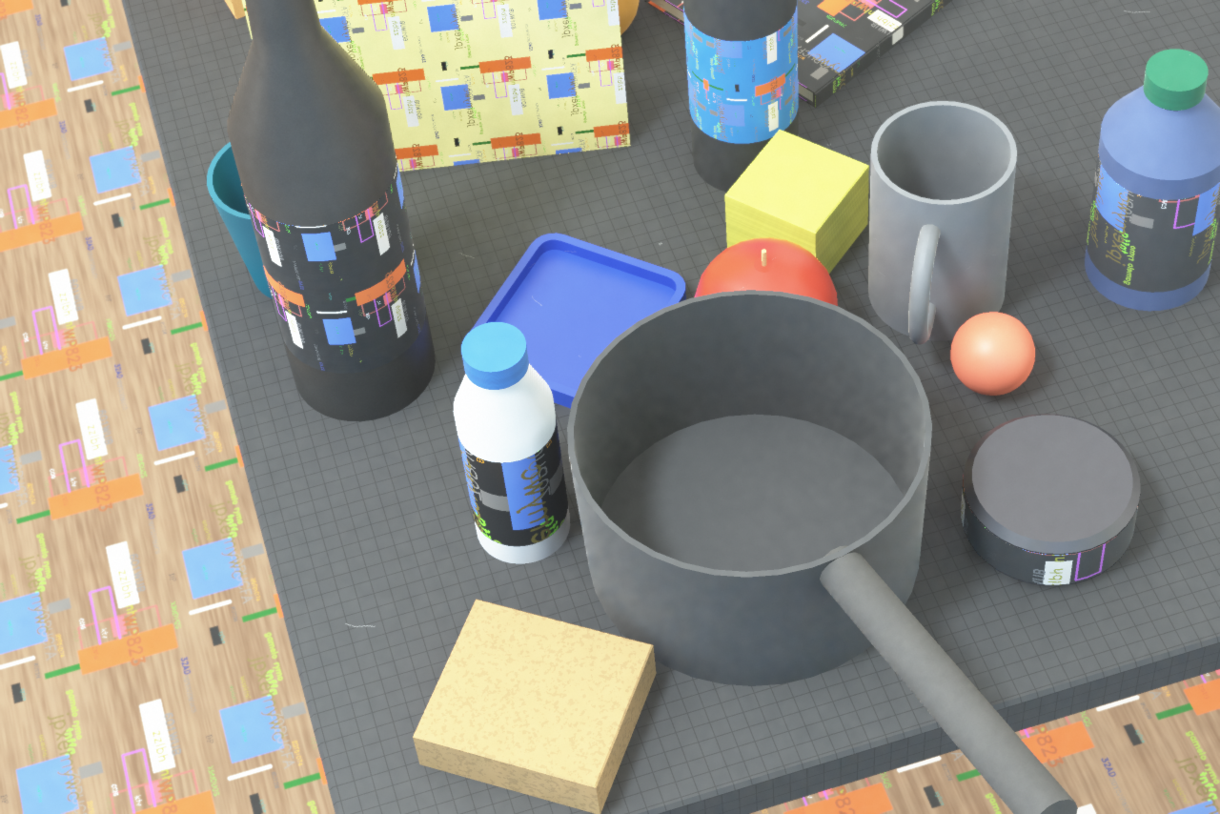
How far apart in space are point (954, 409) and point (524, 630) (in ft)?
0.86

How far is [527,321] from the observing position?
1295 millimetres

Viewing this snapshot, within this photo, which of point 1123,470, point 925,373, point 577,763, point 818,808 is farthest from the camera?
point 818,808

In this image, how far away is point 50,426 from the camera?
2.50 metres

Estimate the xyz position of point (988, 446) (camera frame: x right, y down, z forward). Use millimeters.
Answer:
(186, 19, 1181)

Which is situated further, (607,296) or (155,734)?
(155,734)

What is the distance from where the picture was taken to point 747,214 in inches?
50.53

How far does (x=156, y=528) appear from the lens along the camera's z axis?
7.901ft

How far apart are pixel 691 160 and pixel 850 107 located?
99mm

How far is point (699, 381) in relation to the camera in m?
1.22

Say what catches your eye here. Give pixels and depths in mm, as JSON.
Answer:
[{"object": "ball", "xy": [992, 354], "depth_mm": 1213}, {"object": "bottle", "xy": [1157, 189], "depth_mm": 1202}]

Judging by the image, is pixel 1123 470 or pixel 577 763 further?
pixel 1123 470

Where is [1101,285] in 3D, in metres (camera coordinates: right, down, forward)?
(0.261, -0.065, 1.278)

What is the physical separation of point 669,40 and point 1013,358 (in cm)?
33.4

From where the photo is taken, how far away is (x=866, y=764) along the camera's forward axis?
3.717 ft

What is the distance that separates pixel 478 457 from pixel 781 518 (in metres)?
0.16

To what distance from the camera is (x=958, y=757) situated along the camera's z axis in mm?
2183

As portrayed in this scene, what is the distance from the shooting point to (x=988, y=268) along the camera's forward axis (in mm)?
1238
